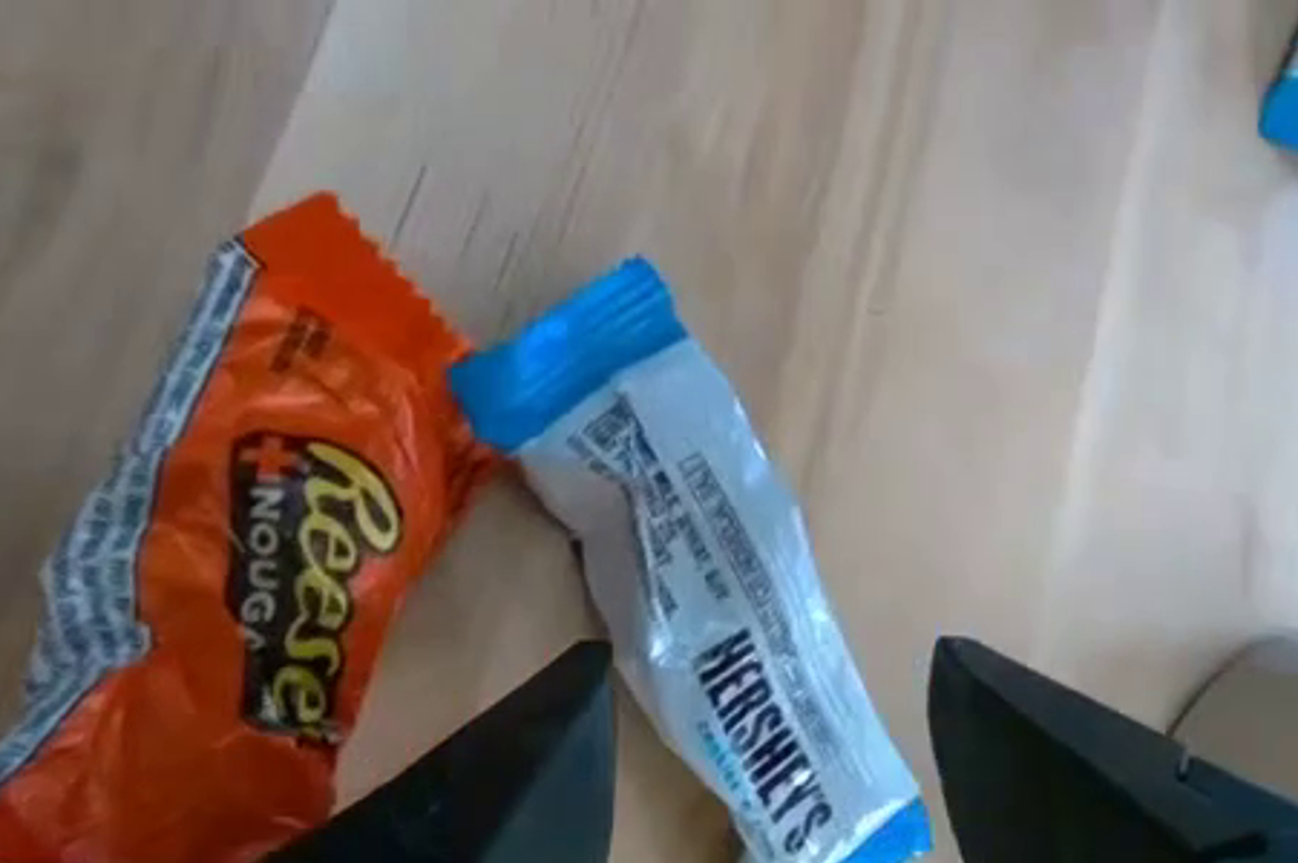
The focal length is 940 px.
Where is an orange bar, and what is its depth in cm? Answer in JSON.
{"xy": [237, 634], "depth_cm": 8.4}
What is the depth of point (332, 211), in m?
0.093
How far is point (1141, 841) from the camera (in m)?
0.064
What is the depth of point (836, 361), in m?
0.144
